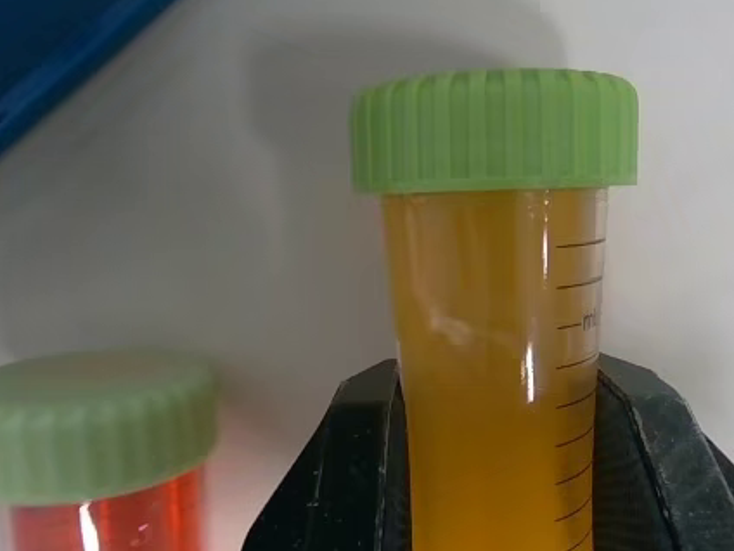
1. Am I right that the surface at (480, 470) is closer to the camera than the surface at (210, 449), or not?
yep
2. Am I right that the surface at (276, 116) is closer to the camera than the surface at (461, 506), or not?
nope
3. Am I right that the surface at (30, 392) is closer to the camera than the surface at (518, 279), or not?
nope
